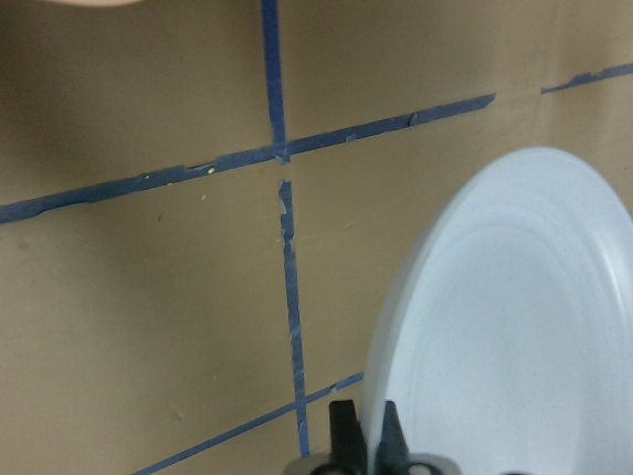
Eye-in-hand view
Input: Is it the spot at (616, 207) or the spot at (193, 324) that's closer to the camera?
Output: spot at (616, 207)
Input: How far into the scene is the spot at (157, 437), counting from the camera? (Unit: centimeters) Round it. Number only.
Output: 40
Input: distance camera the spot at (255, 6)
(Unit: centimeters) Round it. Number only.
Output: 29
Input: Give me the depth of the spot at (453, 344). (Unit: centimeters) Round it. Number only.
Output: 22
